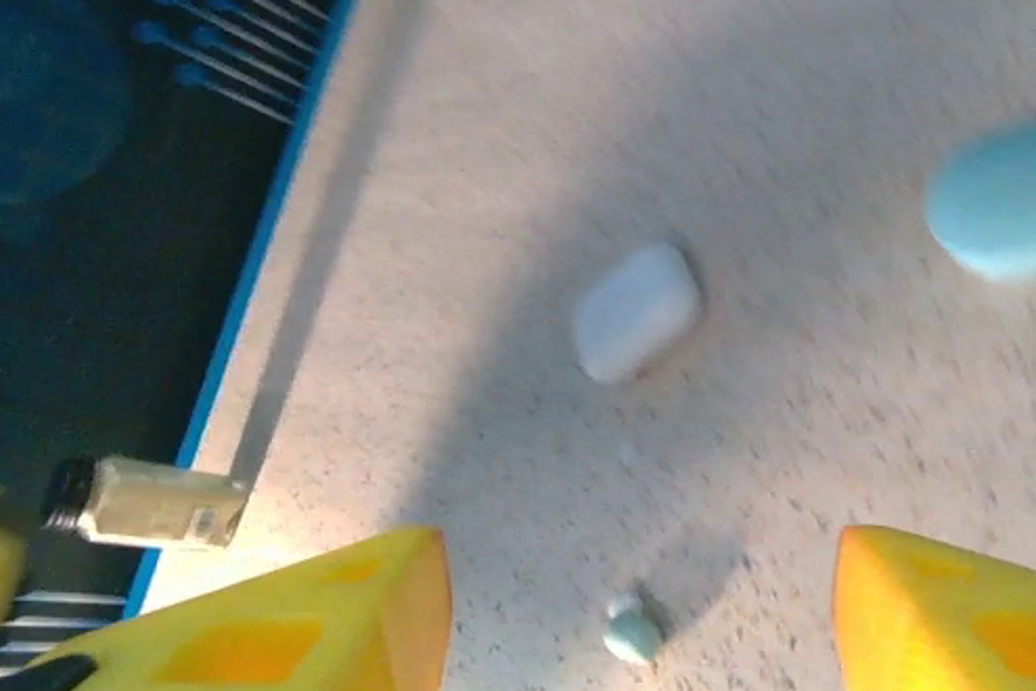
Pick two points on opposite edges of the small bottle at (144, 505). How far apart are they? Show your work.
Real span ≈ 4.9 cm
Edges: (138, 545), (152, 464)
Span in pixels = sqrt((152 - 138)^2 + (545 - 464)^2) = 82 px
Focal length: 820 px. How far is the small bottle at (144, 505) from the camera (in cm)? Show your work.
Distance = focal length * real span / span in pixels = 820 * 4.9 / 82 = 49.0 cm
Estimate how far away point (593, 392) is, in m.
0.35
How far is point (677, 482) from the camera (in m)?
0.31
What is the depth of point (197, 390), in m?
0.70
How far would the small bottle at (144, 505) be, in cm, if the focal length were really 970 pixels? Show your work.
Distance = focal length * real span / span in pixels = 970 * 4.9 / 82 = 58.0 cm
